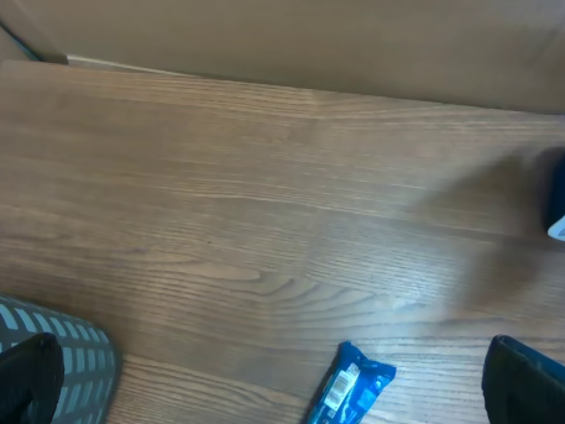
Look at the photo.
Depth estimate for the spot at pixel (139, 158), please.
about 54.2 cm
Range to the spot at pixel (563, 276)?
about 44.6 cm
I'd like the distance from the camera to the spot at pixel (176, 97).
about 56.8 cm
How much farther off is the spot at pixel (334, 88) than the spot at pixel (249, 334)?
about 10.2 cm
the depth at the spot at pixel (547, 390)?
about 7.2 cm
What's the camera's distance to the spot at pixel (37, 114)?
about 58.3 cm
